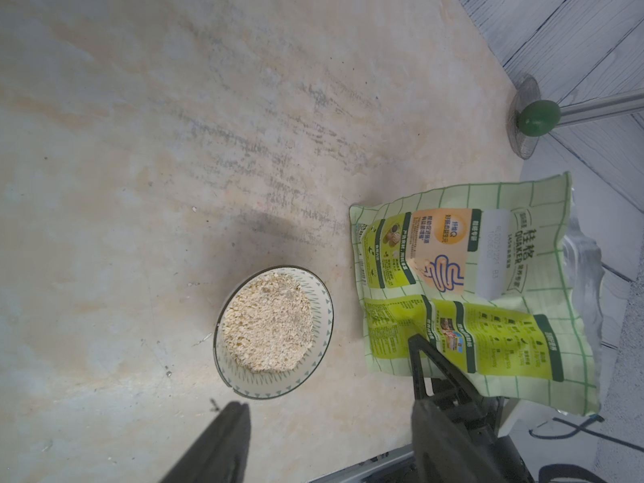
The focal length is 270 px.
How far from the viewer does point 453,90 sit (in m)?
0.458

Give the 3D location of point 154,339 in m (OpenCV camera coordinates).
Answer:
(-0.148, 0.081, 0.234)

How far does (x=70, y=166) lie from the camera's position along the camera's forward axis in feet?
0.639

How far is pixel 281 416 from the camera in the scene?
318mm

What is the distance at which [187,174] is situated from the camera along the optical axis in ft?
0.785

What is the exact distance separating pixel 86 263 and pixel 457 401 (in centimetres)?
33.0

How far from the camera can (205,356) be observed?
10.23 inches

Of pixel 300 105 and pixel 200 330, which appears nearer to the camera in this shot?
pixel 200 330

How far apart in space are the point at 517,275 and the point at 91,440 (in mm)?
356

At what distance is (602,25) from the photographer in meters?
0.473

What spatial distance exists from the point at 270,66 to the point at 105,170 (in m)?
0.172

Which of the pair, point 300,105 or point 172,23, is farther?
point 300,105

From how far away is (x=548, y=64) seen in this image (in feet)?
1.804

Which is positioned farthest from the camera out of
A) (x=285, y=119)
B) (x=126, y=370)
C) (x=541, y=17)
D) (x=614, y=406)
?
(x=614, y=406)

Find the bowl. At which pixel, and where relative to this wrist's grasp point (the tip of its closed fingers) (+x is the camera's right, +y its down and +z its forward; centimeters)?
(321,330), offset (0.0, 3.2, 18.4)

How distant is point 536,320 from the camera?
19.0cm

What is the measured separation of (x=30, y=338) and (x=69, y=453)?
9.4 cm

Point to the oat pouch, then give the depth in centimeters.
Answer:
(469, 293), 22.4 centimeters

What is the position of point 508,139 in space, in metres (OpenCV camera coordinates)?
(0.403, -0.205, 0.595)
